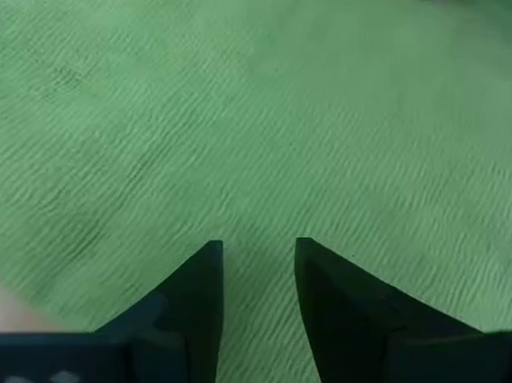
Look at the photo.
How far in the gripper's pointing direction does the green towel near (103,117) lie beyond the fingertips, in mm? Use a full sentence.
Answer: The fingertips would come level with the green towel after a forward move of 30 mm.
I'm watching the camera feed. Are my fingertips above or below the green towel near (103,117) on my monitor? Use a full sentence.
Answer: In the image, the fingertips are below the green towel near (103,117).
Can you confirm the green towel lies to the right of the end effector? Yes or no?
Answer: No
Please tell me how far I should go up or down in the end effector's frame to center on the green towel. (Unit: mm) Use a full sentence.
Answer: To bring the jaws onto the green towel vertically in the wrist view, the gripper should travel 34 mm up.
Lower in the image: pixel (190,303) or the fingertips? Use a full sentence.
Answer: Pixel (190,303) is lower in the image.
